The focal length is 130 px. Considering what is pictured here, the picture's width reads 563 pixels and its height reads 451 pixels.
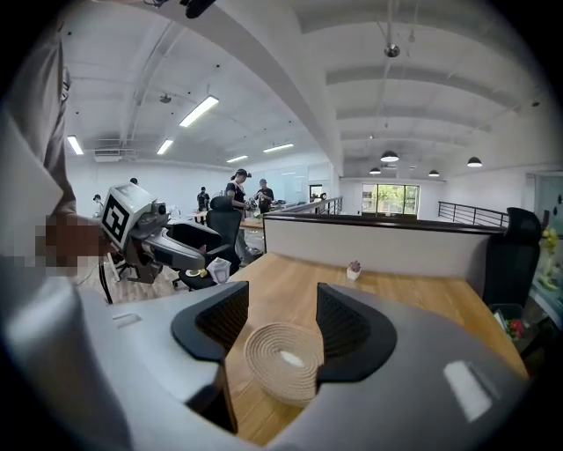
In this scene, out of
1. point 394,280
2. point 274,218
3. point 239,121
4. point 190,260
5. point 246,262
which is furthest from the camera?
point 239,121

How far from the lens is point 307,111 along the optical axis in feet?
4.34

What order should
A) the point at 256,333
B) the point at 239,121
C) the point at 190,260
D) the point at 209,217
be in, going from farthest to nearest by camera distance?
the point at 239,121
the point at 209,217
the point at 256,333
the point at 190,260

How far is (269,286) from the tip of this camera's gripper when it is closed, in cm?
51.5

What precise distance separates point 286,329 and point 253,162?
693.6 centimetres

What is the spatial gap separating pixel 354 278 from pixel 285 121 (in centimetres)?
505.0

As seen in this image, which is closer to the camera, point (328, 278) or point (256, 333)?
point (256, 333)

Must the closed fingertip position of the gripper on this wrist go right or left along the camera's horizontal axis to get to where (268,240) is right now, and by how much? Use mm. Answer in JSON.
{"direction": "left", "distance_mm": 74}

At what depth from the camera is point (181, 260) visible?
0.15 m

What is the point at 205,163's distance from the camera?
17.909 feet

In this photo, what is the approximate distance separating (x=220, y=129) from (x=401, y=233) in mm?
5736

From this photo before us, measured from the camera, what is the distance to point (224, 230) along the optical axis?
4.644 ft

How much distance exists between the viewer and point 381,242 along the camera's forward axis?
559 millimetres

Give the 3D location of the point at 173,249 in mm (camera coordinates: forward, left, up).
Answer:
(147, 142, -38)

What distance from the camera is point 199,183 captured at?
18.151 ft

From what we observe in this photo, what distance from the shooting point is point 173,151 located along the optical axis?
4.22m

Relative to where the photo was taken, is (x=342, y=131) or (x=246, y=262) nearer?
(x=246, y=262)

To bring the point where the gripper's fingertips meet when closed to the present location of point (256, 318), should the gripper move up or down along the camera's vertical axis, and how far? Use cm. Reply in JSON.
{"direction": "down", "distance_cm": 27.5}

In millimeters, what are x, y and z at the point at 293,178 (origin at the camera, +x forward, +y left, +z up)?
(5619, -562, 1861)

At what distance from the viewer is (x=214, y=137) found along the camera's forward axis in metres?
4.64

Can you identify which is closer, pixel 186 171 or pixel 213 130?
pixel 213 130

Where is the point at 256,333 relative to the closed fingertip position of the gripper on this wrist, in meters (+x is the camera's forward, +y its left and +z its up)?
(0.161, 0.052, -0.224)

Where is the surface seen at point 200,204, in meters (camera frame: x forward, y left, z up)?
(4.971, 3.310, 0.669)

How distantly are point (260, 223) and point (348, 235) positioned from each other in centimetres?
137.3

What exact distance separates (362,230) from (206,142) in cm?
664.0

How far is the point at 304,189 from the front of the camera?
5.50 meters

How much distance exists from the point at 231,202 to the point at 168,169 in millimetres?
5347
